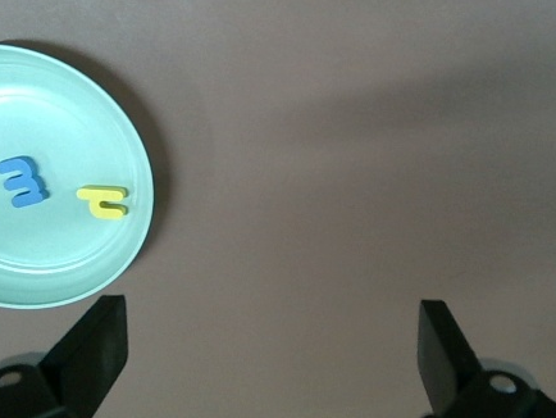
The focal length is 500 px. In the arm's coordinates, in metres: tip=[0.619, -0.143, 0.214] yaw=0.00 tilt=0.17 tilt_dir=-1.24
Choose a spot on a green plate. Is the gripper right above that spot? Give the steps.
Green plate: at (3, 239)
Spot straight below the gripper: (274, 145)
Error right in the picture ≈ -0.212 m
Error up in the picture ≈ -0.068 m
Picture right, in the arm's axes = (cos(yaw), sin(yaw)) = (cos(0.00), sin(0.00)) = (1.000, 0.000)
Picture up, in the arm's axes = (-sin(yaw), cos(yaw)) = (0.000, 1.000)
Move = error right · picture right + error up · picture up = -0.212 · (1.000, 0.000) + (-0.068) · (0.000, 1.000) = (-0.212, -0.068) m
Goal = tip + move = (0.619, -0.143) + (-0.212, -0.068) = (0.407, -0.211) m
Distance to move = √((-0.212)² + (-0.068)²) = 0.223 m
Lined up (within 0.02 m)? 0.223 ≥ 0.02, so no
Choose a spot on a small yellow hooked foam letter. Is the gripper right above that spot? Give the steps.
Small yellow hooked foam letter: at (98, 195)
Spot straight below the gripper: (274, 145)
Error right in the picture ≈ -0.131 m
Error up in the picture ≈ -0.030 m
Picture right, in the arm's axes = (cos(yaw), sin(yaw)) = (cos(0.00), sin(0.00)) = (1.000, 0.000)
Picture up, in the arm's axes = (-sin(yaw), cos(yaw)) = (0.000, 1.000)
Move = error right · picture right + error up · picture up = -0.131 · (1.000, 0.000) + (-0.030) · (0.000, 1.000) = (-0.131, -0.030) m
Goal = tip + move = (0.619, -0.143) + (-0.131, -0.030) = (0.488, -0.173) m
Distance to move = √((-0.131)² + (-0.030)²) = 0.134 m
Lined up (within 0.02 m)? 0.134 ≥ 0.02, so no
